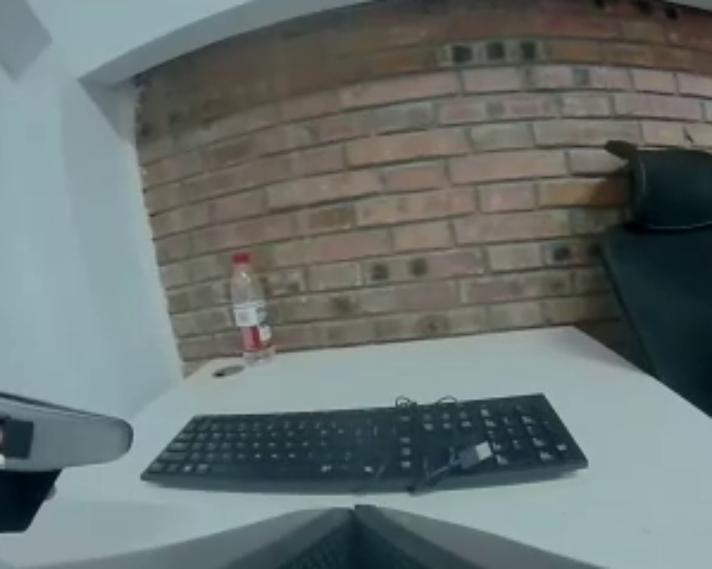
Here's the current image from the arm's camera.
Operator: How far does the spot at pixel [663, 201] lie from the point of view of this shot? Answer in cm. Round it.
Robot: 47 cm
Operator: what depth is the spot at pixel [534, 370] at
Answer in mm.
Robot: 492 mm
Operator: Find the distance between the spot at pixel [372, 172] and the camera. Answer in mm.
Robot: 698 mm
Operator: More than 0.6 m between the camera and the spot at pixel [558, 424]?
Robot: no
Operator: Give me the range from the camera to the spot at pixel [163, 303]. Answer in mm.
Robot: 796 mm
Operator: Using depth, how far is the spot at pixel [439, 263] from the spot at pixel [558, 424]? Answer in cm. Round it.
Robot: 44 cm
